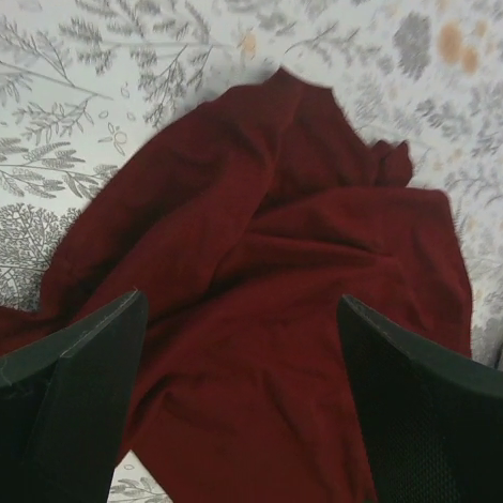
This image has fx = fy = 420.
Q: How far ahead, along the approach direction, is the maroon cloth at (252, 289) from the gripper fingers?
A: 9.8 cm
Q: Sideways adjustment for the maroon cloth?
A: 0.8 cm to the right
